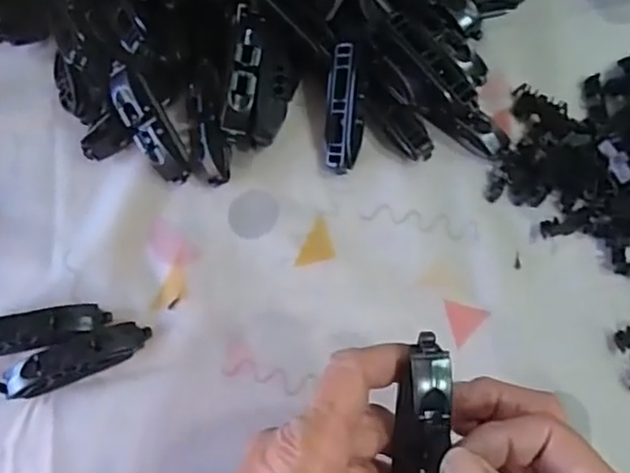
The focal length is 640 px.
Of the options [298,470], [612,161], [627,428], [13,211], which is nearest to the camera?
[298,470]

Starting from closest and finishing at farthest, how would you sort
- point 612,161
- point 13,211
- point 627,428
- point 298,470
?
point 298,470, point 627,428, point 612,161, point 13,211

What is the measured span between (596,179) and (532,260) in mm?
63

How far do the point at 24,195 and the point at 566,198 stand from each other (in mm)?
337

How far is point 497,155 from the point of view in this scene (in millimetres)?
393

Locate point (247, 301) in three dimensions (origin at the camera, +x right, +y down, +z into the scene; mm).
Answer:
(-39, 38, 376)

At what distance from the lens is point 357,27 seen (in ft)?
1.35

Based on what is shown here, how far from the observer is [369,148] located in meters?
0.40

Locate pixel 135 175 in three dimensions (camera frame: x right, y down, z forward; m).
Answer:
(-0.113, -0.038, 0.410)

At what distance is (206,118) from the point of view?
15.67 inches

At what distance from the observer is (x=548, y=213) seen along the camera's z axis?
0.38 meters

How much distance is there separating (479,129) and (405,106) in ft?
0.16

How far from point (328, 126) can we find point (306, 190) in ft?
0.14

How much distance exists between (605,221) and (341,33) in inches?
7.86

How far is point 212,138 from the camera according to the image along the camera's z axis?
0.39 m

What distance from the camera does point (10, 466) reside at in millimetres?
351

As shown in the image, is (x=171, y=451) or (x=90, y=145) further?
(x=90, y=145)

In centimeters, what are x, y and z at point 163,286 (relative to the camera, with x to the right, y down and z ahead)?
(-8.9, 3.0, 38.6)

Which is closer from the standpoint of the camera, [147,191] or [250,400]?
[250,400]

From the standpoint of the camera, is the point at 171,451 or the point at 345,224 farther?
the point at 345,224

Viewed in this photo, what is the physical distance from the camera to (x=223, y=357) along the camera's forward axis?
36.5cm

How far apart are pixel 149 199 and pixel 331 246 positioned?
11.7 centimetres

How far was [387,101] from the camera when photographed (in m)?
0.40
